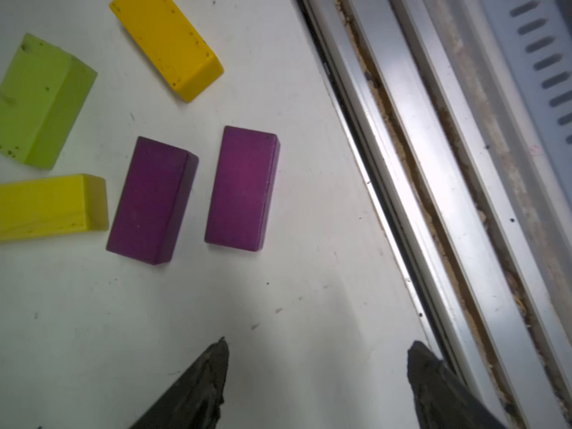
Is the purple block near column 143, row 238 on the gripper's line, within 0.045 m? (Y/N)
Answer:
N.
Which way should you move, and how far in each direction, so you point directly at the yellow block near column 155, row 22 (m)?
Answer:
0.088 m to the left, 0.116 m up.
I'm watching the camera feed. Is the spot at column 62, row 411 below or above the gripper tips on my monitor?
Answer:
Below.
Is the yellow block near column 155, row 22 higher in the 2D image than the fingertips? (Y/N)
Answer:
Y.
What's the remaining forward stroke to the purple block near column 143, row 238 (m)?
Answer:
0.050 m.
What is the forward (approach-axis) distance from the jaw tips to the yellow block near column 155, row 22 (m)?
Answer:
0.101 m.
